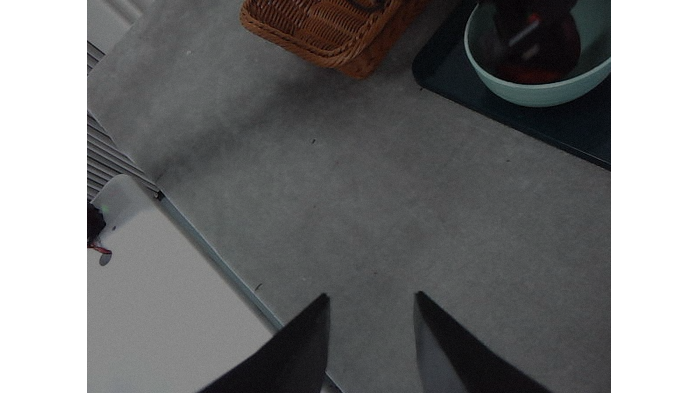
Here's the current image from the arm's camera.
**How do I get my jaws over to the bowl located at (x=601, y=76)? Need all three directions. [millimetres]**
right by 160 millimetres / up by 59 millimetres / forward by 187 millimetres

